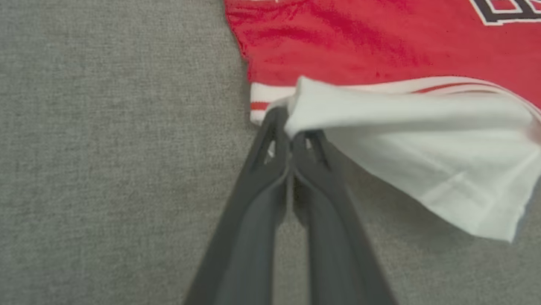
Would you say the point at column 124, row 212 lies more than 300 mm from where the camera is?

No.

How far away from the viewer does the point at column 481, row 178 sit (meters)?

The depth is 0.145 m.

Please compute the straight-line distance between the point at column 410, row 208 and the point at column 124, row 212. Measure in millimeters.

The distance is about 118 mm.

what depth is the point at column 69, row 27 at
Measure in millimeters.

Depth: 155 mm.

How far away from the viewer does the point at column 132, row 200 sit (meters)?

Maybe 0.137 m.

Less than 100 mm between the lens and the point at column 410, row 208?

No.

